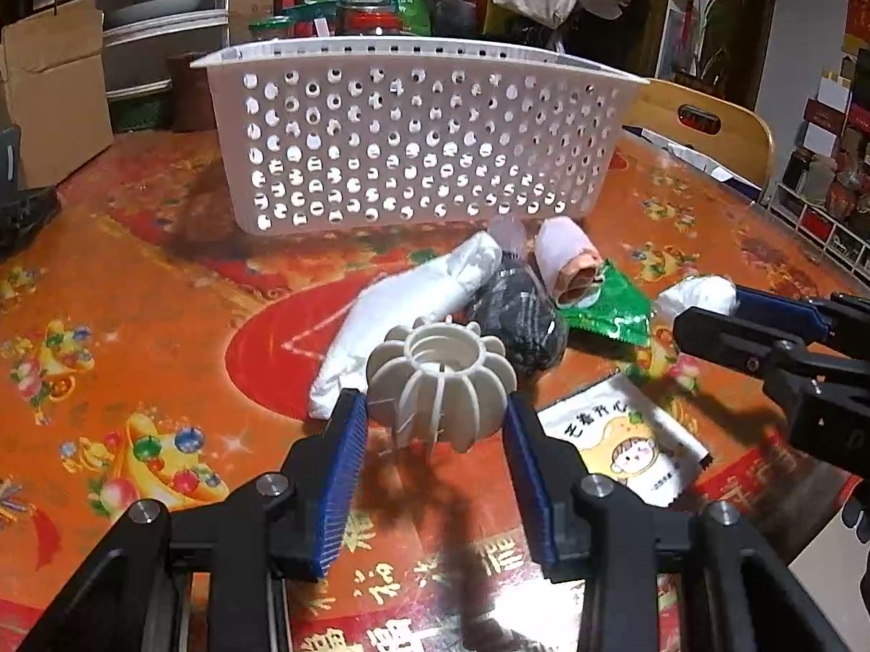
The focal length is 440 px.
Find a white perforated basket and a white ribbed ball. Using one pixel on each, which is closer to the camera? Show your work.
White perforated basket: pixel (402, 138), depth: about 24.4 cm
White ribbed ball: pixel (438, 388), depth: about 11.2 cm
Comparison: 11.2 < 24.4
Closer to the camera: white ribbed ball
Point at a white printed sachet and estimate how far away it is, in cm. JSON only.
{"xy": [630, 443], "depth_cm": 15.6}
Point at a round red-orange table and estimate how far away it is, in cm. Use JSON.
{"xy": [90, 352], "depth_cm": 18.0}
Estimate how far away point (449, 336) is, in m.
0.126
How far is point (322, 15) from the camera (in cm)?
99.3
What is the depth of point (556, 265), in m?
0.229
